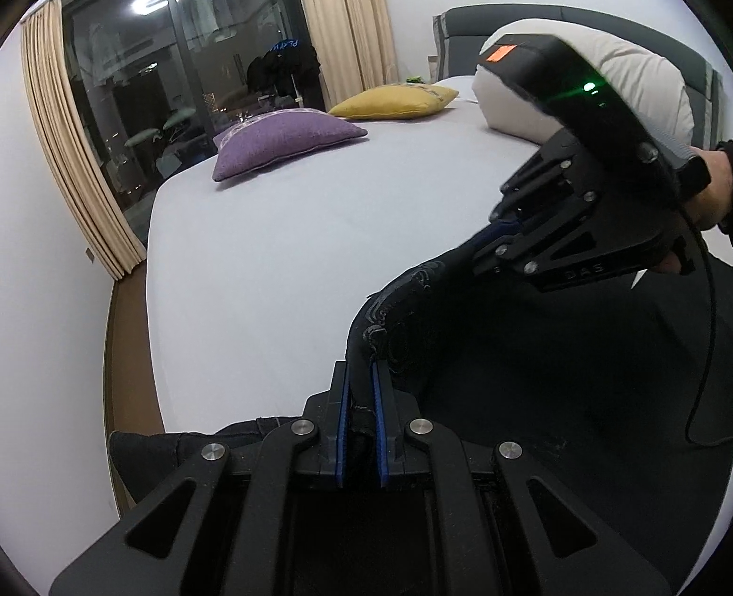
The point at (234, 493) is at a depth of 2 in.
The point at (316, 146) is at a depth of 26 in.
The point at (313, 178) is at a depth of 21 in.
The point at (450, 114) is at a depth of 33 in.
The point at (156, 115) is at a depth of 69 in.
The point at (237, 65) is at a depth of 74 in.
